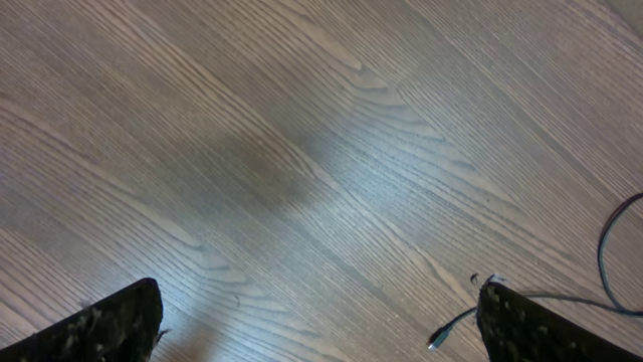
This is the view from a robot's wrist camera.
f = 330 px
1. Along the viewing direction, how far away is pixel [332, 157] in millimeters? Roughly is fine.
Approx. 386mm
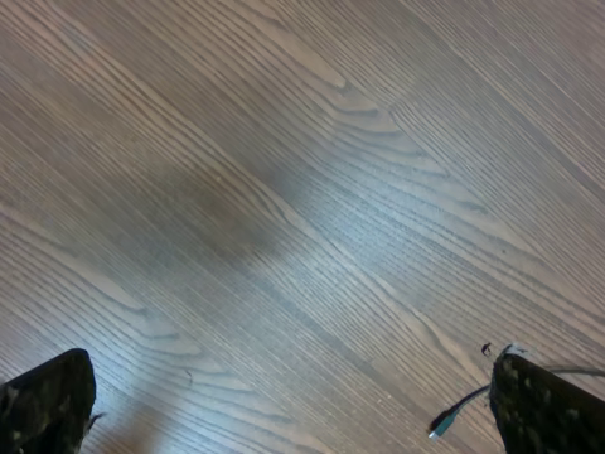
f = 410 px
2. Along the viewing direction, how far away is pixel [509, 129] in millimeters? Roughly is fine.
Approx. 398mm
